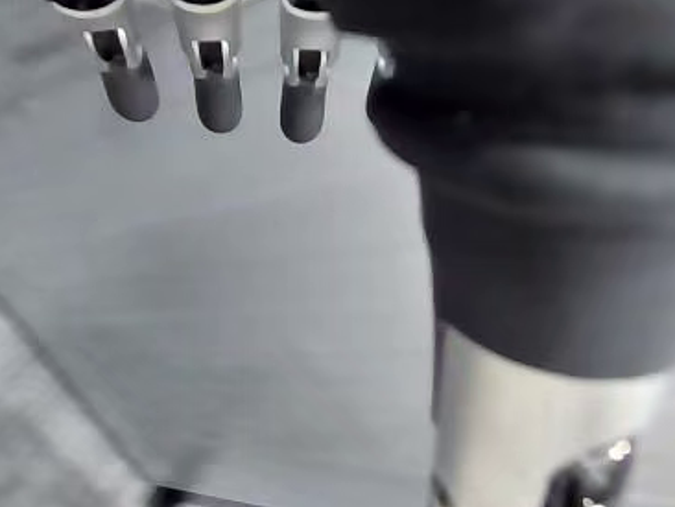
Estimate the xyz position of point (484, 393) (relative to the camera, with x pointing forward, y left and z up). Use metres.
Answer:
(0.092, -0.023, -0.022)

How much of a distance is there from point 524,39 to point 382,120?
0.028 metres

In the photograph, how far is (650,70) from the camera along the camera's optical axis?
51mm

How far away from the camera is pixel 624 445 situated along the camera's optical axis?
99 mm

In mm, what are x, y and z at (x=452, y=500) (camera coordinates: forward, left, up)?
(122, -23, -51)

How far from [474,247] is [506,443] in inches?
1.54

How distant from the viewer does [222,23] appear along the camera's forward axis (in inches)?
5.16

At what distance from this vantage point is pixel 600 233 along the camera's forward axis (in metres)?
0.063

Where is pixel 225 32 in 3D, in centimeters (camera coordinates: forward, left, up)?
(13.4, 2.8, 5.6)

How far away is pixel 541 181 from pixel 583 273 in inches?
0.58

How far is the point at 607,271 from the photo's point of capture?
6.7 cm

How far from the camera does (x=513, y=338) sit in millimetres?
82

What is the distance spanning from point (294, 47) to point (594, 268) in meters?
0.111

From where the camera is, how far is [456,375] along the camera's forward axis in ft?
0.313

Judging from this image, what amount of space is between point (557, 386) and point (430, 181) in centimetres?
3.9

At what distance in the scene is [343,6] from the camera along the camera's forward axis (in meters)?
0.060

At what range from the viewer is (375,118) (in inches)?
3.09
